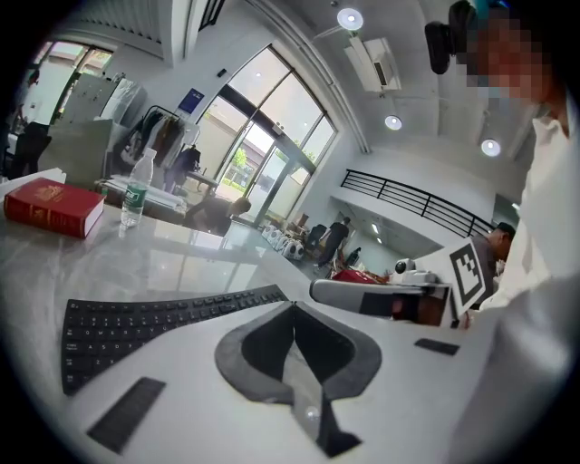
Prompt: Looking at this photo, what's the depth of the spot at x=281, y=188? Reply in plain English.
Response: The depth of the spot at x=281, y=188 is 401.1 centimetres.

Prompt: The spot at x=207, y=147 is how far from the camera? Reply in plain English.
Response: The depth of the spot at x=207, y=147 is 241.6 centimetres.

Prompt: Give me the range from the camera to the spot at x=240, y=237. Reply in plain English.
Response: The spot at x=240, y=237 is at a depth of 285.1 centimetres.

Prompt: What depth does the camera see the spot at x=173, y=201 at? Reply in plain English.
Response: The spot at x=173, y=201 sits 158.1 centimetres from the camera.

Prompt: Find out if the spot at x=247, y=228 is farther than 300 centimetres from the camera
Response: yes

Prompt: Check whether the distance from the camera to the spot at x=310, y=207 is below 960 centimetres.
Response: yes

